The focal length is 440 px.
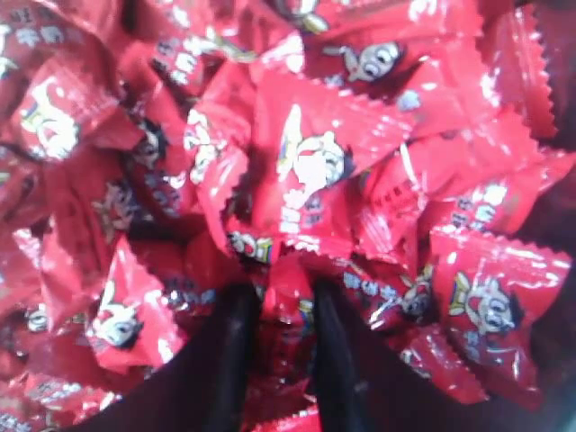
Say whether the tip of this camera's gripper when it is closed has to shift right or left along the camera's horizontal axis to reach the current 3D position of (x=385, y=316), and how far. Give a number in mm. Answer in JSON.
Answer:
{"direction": "right", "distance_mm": 26}

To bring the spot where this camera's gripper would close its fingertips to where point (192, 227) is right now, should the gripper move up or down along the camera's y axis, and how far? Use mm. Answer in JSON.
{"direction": "up", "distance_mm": 25}

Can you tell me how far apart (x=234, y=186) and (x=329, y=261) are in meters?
0.030

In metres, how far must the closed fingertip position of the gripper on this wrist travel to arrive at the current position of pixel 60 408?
0.066

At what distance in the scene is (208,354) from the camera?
0.239 ft

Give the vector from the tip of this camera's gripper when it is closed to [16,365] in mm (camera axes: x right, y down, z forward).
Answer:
(-74, 15, 4)

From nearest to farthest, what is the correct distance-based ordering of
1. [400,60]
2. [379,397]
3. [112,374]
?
[379,397], [400,60], [112,374]

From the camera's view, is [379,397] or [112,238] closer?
[379,397]

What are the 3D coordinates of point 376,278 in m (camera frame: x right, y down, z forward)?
(0.022, 0.020, 0.110)

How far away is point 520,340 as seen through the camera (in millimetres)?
101

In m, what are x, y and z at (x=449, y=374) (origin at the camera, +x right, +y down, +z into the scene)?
(0.041, 0.045, 0.114)

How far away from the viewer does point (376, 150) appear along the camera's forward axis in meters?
0.087

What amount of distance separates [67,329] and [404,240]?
0.088m

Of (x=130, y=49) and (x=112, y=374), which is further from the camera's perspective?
(x=112, y=374)

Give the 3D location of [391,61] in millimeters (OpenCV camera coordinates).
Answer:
(22, -28, 92)

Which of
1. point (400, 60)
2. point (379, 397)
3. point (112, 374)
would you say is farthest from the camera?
point (112, 374)

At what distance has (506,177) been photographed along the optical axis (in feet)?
0.329

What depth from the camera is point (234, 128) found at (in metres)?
0.094

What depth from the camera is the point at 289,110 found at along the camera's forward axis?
0.288 ft

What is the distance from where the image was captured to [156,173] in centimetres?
10.3

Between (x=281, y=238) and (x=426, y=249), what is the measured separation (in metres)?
0.040

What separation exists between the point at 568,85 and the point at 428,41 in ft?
0.101

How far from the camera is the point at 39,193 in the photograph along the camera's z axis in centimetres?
9.6

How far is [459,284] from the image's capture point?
10.8cm

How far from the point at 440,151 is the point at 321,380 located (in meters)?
0.051

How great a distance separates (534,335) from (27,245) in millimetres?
122
